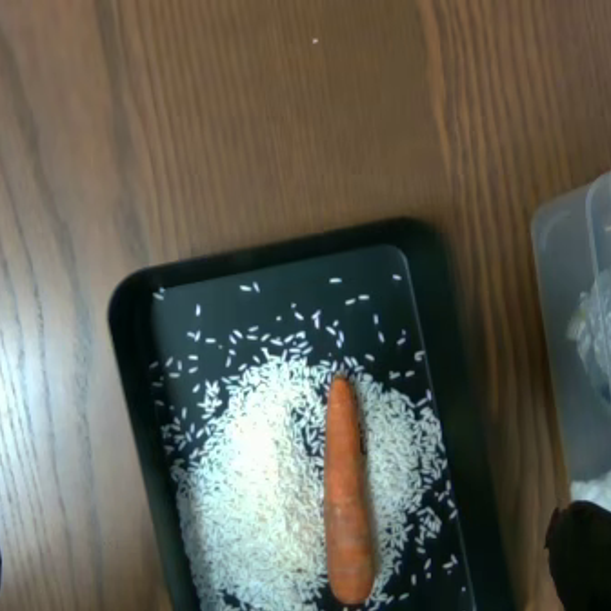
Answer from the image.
sideways alignment to the black tray at (135, 366): 3.1 inches to the left
the carrot at (348, 491) lateral side vs the fingertips: Right
tool tip to the carrot at (348, 491) along axis: 7.8 inches
remaining end effector advance to the black tray at (135, 366): 9.1 inches
